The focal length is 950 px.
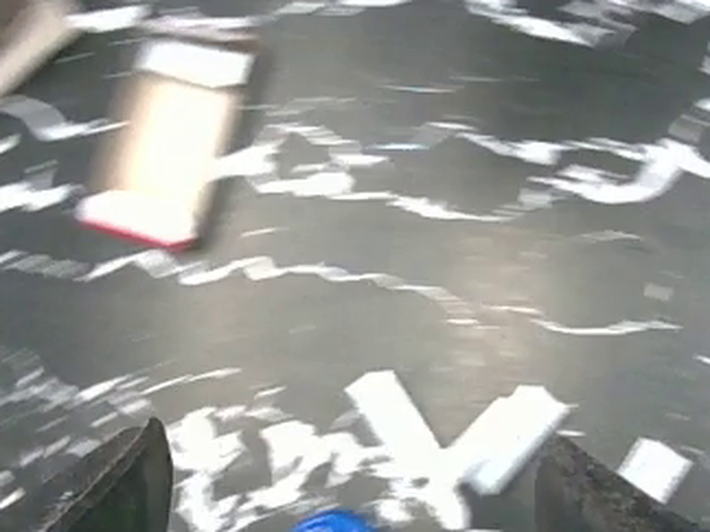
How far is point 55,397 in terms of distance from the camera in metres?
0.33

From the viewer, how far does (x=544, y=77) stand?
0.31 metres

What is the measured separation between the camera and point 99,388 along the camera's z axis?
329 mm

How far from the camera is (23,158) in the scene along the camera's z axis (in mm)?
354

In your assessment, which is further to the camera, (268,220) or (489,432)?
(268,220)

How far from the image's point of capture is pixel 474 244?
302mm

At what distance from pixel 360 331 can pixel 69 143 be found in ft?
0.43

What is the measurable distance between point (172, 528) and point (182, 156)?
12.7 centimetres

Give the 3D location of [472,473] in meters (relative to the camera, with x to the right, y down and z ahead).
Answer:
(0.036, 0.064, 0.286)

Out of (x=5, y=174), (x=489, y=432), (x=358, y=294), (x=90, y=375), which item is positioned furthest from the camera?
(x=5, y=174)

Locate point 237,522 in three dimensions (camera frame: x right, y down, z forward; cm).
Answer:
(-3.9, 8.4, 30.7)

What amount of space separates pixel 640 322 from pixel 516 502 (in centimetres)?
6.6

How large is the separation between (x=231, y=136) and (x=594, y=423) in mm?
155

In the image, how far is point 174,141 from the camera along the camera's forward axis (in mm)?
335

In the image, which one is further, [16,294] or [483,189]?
[16,294]

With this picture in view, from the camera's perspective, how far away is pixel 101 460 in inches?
5.07

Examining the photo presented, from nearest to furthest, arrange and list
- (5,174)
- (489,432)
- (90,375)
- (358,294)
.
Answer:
(489,432) → (358,294) → (90,375) → (5,174)

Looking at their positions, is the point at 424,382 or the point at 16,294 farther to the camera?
the point at 16,294

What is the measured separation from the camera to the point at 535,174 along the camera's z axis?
30.1 centimetres

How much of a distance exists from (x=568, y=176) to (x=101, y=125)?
6.57 inches

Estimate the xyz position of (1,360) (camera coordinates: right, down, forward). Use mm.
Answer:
(-128, 34, 342)

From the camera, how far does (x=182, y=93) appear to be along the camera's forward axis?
0.34 meters

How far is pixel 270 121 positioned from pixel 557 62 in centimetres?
9.7
